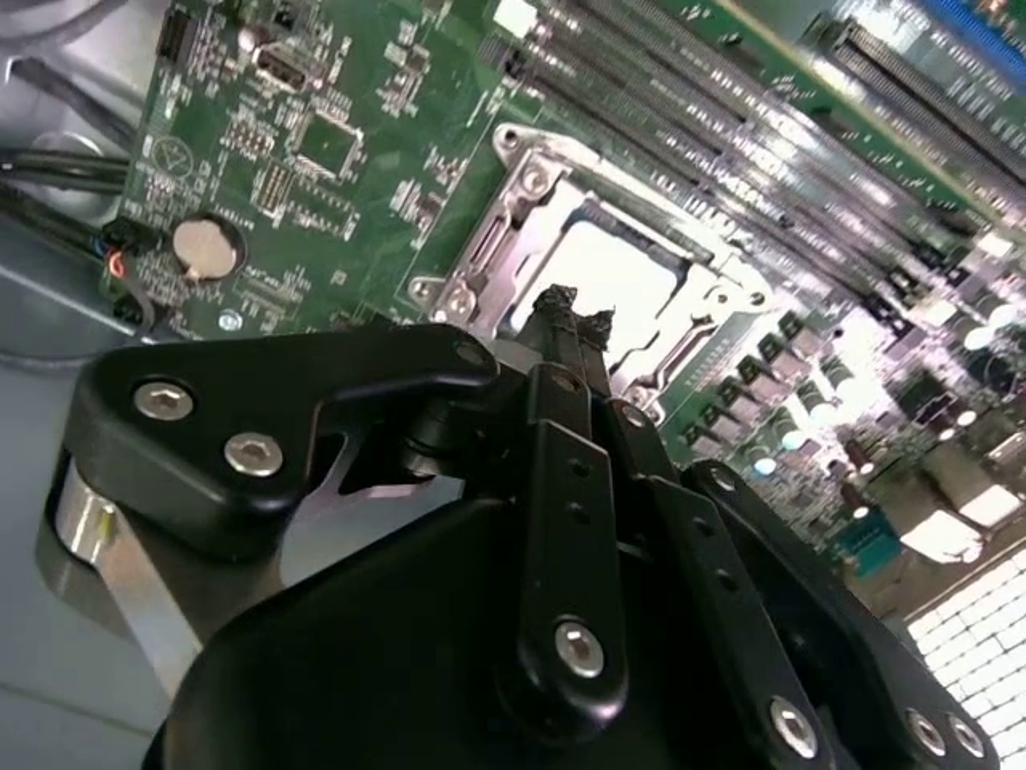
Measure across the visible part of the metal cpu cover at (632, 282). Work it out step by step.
Actual size ~ 8.4 cm
Edge pixels: (482, 220), (724, 321)
Apparent size = sqrt((724 - 482)**2 + (321 - 220)**2) = 262 px
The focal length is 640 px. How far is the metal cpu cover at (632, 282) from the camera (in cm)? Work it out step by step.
Depth = focal length * actual size / apparent size = 640 * 8.4 / 262 = 20.5 cm
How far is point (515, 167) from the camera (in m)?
0.18
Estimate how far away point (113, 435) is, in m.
0.07
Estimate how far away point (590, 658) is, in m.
0.06
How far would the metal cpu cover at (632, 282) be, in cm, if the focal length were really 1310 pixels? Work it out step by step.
Depth = focal length * actual size / apparent size = 1310 * 8.4 / 262 = 42.0 cm
